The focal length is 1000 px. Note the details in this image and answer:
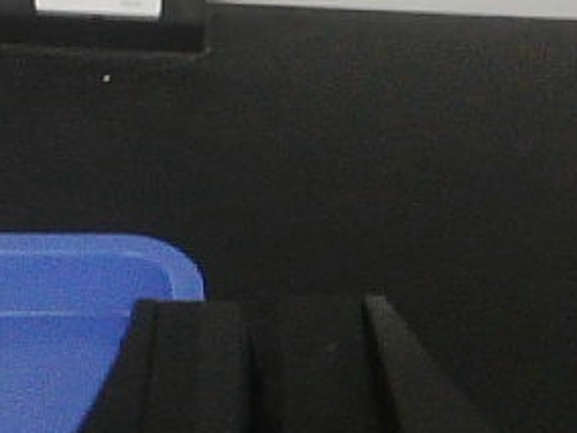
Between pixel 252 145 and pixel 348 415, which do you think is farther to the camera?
pixel 252 145

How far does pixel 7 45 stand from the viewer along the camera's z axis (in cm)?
64.4

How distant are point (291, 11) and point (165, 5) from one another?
117mm

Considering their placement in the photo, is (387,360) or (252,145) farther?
(252,145)

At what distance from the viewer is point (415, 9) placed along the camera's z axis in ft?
2.517

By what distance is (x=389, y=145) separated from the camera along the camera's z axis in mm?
606

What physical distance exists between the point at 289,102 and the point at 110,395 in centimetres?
54.6

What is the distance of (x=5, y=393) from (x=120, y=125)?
0.212m

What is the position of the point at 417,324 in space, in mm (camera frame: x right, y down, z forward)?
(61, 51, 490)

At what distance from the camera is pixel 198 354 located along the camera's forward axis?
10.2cm

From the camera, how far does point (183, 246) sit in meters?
0.518

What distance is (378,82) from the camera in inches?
26.25

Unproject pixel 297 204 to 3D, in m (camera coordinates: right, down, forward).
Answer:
(0.005, -0.007, 0.553)

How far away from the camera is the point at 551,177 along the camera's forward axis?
1.973 ft

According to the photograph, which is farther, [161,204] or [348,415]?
[161,204]

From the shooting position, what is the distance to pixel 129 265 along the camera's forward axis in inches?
18.06

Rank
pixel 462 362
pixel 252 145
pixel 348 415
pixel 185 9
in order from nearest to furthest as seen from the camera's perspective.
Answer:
pixel 348 415
pixel 462 362
pixel 252 145
pixel 185 9

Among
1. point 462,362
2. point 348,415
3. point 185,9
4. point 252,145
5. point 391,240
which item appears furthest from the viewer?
point 185,9

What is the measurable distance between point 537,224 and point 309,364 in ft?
1.581

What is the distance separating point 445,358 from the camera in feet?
1.561

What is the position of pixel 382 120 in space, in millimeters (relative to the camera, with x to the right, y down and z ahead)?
(59, -60, 628)

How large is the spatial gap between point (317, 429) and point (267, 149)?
1.647 ft

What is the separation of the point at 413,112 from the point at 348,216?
12.6 centimetres
